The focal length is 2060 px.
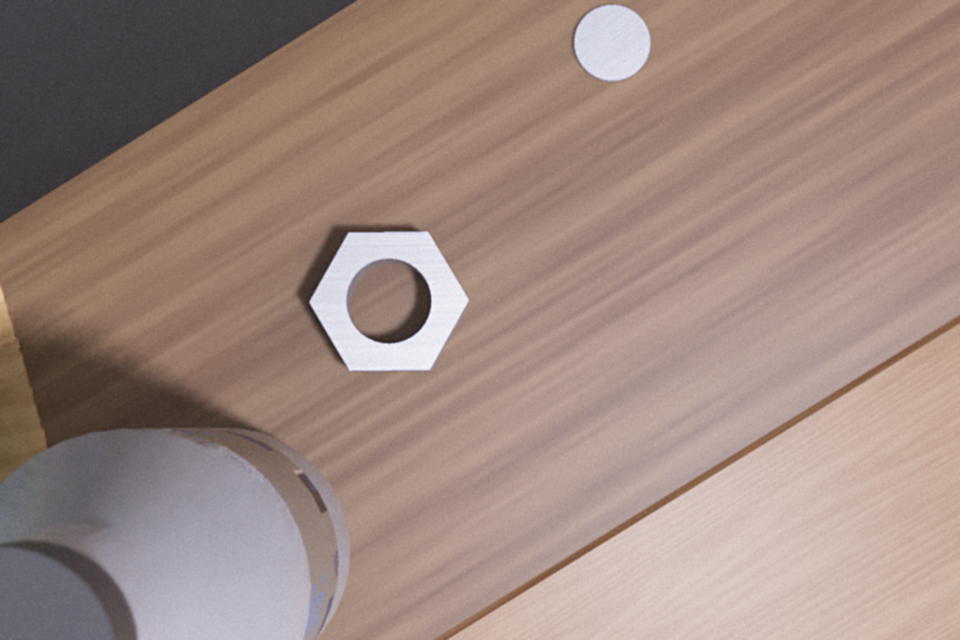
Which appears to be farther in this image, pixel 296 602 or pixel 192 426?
pixel 192 426

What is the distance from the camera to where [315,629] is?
415 mm

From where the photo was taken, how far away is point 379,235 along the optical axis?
0.481 metres

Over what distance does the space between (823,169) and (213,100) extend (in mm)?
149

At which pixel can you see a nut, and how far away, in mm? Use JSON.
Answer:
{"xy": [362, 261], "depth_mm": 481}

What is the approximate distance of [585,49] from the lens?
49.9cm

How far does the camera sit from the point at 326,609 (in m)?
0.434

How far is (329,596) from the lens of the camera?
434mm

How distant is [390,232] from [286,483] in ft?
0.354

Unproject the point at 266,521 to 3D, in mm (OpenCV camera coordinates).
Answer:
(-37, 35, 353)

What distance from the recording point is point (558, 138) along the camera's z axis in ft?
1.639

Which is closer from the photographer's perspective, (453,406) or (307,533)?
(307,533)

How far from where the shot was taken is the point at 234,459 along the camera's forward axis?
0.371m

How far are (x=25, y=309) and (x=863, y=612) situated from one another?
69.0 cm

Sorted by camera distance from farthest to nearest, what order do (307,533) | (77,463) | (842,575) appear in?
(842,575)
(307,533)
(77,463)

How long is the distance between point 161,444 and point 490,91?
17.5 centimetres

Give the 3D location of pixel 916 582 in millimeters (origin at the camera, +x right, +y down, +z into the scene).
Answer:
(232, 139, 1093)

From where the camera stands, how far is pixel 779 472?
1096mm
